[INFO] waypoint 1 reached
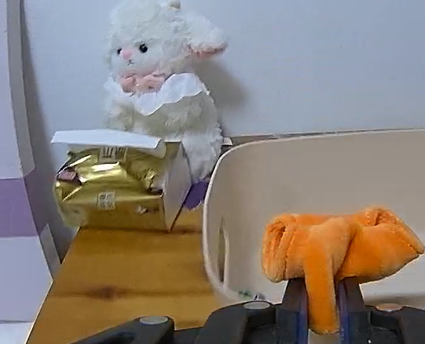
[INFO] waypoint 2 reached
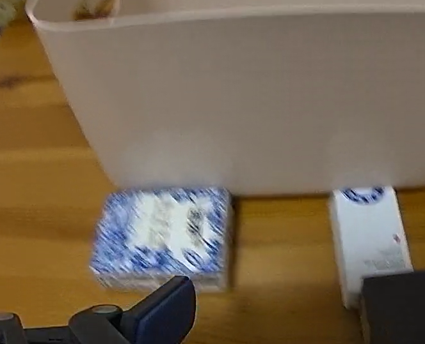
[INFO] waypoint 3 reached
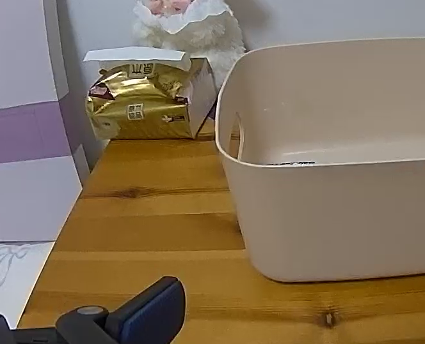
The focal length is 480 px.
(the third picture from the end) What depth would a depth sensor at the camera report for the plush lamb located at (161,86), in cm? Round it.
56 cm.
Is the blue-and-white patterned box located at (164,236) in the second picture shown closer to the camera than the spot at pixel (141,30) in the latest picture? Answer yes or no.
Yes.
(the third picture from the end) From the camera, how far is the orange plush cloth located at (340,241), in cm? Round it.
14 cm.
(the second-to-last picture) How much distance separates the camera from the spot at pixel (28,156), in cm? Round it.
31 cm.
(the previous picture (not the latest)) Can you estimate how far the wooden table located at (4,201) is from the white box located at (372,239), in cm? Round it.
22 cm.
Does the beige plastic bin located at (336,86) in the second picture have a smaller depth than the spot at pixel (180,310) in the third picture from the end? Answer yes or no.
Yes.
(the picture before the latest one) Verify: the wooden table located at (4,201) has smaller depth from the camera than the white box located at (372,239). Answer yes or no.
No.
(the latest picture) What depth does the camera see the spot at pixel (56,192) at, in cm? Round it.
77 cm.
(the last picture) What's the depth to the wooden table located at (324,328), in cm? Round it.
31 cm.
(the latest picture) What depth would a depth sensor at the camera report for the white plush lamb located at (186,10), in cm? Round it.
58 cm.
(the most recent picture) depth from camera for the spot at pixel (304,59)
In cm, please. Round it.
43 cm.
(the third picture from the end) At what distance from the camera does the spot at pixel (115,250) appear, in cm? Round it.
49 cm.
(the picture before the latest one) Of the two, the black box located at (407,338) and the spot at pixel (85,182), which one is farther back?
The spot at pixel (85,182).
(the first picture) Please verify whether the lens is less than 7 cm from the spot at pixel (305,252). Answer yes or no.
No.
